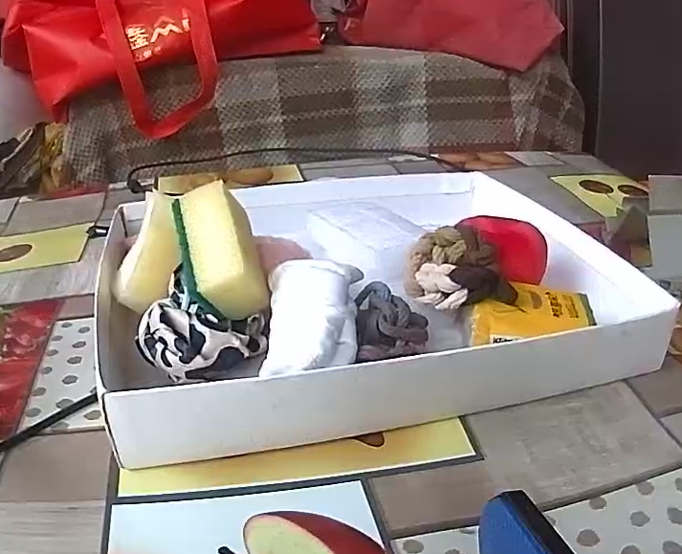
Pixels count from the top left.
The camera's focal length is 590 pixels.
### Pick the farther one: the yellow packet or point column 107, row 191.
point column 107, row 191

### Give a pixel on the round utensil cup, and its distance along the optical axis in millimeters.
Not in frame

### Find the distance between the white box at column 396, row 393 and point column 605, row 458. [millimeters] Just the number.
105

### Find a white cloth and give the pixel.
column 315, row 315

